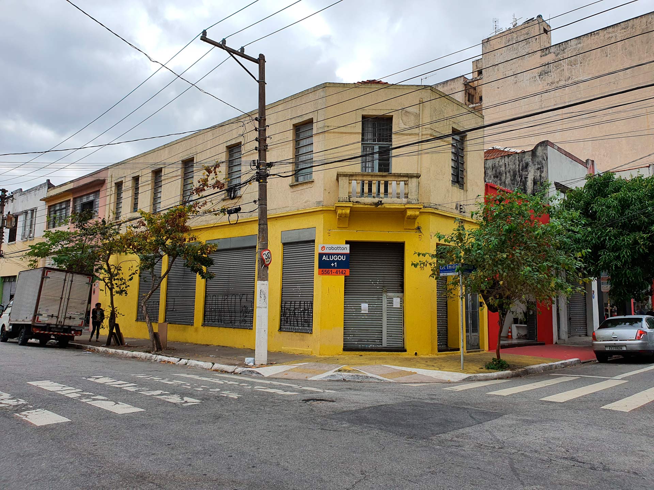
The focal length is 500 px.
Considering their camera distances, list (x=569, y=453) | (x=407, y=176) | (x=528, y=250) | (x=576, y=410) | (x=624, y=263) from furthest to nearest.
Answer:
1. (x=624, y=263)
2. (x=407, y=176)
3. (x=528, y=250)
4. (x=576, y=410)
5. (x=569, y=453)

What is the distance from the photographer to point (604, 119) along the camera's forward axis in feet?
102

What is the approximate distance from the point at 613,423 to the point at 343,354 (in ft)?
29.6

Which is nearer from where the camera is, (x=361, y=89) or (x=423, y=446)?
(x=423, y=446)

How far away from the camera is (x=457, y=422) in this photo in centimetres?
670

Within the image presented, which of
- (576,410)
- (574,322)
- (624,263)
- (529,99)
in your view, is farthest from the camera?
(529,99)

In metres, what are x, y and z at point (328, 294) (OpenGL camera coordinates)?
(0.06, -1.52, -15.27)

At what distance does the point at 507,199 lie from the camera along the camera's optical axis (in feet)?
45.2

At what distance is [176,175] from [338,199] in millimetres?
9376

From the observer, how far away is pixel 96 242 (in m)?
20.8

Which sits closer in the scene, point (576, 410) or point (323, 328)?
point (576, 410)

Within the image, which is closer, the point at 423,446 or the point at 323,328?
the point at 423,446

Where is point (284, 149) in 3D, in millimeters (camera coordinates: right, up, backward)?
(-1470, 3301, -17391)

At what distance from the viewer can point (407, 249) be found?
15.6 m

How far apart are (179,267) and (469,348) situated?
479 inches

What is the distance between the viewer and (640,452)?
5.46 m

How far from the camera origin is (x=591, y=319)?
2559 cm

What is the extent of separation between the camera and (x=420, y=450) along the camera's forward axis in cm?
530

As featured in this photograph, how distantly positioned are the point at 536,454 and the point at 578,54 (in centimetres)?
2896

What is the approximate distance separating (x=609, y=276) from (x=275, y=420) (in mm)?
18174

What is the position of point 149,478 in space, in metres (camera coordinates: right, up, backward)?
(-1.55, -2.03, -4.36)

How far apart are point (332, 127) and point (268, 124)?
2.94 meters

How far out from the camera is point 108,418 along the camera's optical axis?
6453 millimetres
